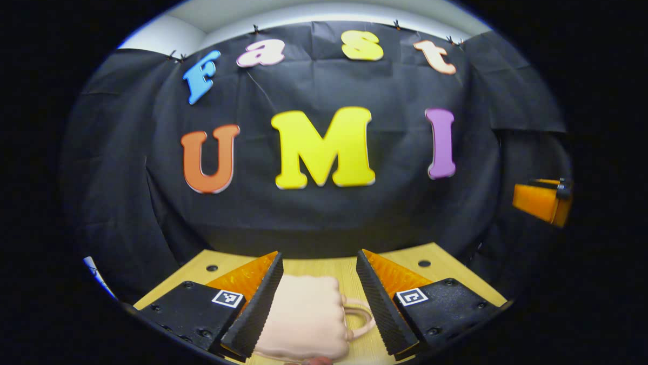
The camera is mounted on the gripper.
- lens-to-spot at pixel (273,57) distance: 463 mm
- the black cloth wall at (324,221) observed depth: 567 mm
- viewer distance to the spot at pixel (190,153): 515 mm
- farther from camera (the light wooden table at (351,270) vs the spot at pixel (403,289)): the light wooden table at (351,270)
